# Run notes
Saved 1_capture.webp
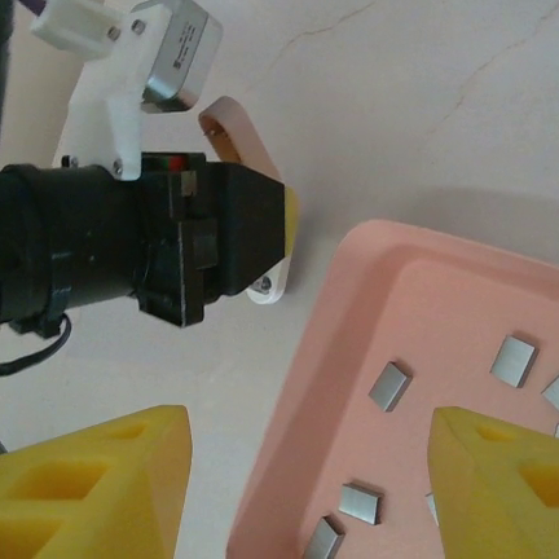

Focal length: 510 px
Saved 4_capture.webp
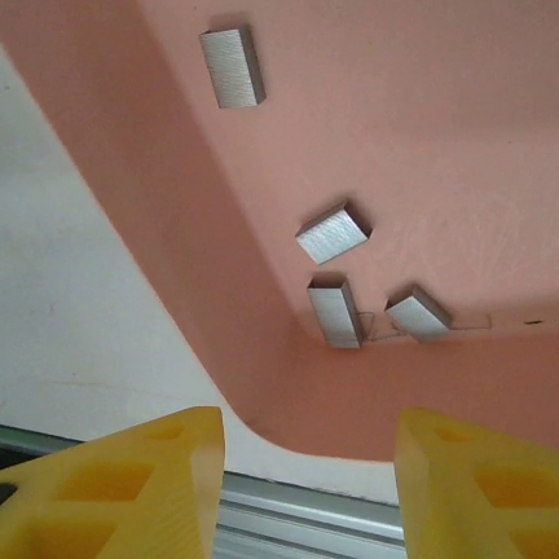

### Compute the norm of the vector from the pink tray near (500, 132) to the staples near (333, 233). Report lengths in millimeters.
around 54 mm

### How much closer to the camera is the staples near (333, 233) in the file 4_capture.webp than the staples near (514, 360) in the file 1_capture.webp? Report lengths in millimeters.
51 mm

